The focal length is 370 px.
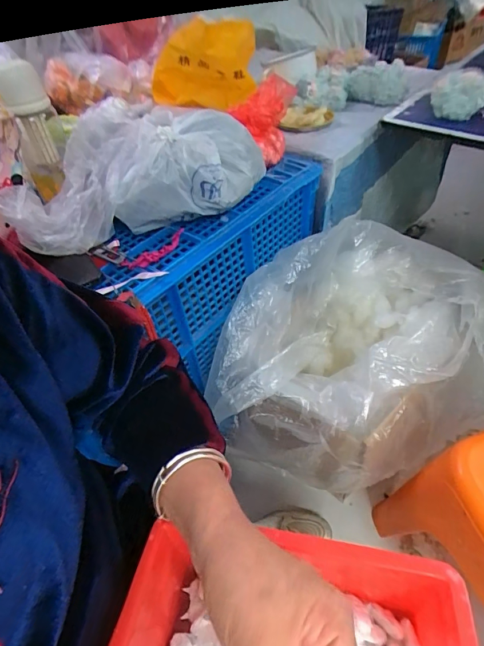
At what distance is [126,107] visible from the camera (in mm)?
634

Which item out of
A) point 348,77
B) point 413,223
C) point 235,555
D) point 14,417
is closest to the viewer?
point 235,555

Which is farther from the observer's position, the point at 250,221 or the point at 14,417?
the point at 250,221

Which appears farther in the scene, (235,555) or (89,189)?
(89,189)

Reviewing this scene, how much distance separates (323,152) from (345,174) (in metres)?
0.066

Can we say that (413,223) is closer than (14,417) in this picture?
No

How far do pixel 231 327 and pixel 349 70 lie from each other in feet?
2.039

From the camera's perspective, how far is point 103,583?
0.318 meters

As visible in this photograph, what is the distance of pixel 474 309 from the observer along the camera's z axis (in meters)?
0.630

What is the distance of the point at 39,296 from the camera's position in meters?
0.273

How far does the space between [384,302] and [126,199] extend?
50.5 cm

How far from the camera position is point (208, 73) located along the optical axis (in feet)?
2.319

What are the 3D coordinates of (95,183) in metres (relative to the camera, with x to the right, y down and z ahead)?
(-0.203, -0.193, 0.508)

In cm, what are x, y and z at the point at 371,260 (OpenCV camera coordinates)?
(24.5, -11.8, 69.5)

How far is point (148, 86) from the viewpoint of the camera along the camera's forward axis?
0.842 metres

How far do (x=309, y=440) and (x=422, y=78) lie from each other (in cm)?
87.4

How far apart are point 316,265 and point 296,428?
0.288 m

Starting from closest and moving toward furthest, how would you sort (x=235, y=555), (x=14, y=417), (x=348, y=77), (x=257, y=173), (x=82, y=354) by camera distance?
(x=235, y=555), (x=14, y=417), (x=82, y=354), (x=257, y=173), (x=348, y=77)

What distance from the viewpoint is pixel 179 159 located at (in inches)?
19.62

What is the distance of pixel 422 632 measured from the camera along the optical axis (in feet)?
0.999

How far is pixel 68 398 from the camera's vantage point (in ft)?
1.002

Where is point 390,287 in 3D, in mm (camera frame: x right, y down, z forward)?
(284, -67, 703)

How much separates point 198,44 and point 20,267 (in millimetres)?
628
